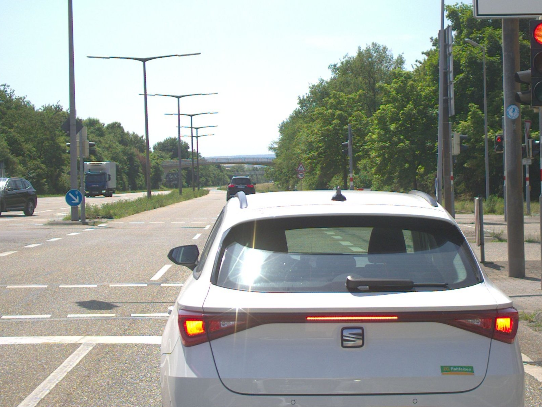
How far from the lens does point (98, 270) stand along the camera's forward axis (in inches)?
755

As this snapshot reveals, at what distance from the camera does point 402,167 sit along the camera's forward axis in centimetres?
6379

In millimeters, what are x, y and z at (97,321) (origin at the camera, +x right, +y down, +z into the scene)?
(-1851, 1250, 12380)

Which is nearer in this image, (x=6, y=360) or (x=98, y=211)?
(x=6, y=360)

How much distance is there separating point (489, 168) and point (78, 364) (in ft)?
171

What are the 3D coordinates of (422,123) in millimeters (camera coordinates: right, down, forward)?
(8503, -4429, 65197)

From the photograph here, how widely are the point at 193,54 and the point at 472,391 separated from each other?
6624 centimetres

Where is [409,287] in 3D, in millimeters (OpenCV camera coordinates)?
(580, 348, 4848)

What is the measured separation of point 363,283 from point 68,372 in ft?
15.5

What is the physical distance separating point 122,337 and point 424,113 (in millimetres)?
53666

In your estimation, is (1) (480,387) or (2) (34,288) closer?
(1) (480,387)

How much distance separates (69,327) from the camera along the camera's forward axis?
12.0 meters

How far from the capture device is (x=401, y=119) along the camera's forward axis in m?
64.8

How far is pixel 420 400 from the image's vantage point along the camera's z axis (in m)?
4.75

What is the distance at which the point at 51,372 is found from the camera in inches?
362

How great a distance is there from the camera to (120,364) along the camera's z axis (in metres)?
9.54

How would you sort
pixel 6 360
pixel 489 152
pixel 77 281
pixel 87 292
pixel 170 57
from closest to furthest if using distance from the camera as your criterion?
pixel 6 360
pixel 87 292
pixel 77 281
pixel 489 152
pixel 170 57

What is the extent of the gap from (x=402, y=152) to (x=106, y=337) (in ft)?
180

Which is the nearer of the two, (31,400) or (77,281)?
(31,400)

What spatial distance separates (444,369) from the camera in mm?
4784

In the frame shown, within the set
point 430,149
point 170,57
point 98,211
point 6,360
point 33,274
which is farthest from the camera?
point 170,57

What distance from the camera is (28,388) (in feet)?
27.9

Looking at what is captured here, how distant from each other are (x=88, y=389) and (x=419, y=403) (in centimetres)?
429
